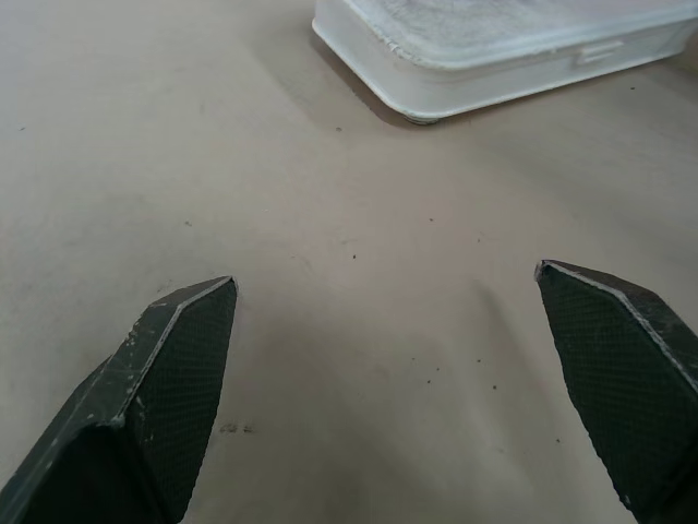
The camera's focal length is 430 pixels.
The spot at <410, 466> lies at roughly ten centimetres from the camera.
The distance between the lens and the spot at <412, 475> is ten centimetres.
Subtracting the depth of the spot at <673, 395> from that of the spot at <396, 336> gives six centimetres.
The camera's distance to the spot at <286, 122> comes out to seventeen centimetres.
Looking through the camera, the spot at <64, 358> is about eleven centimetres away.
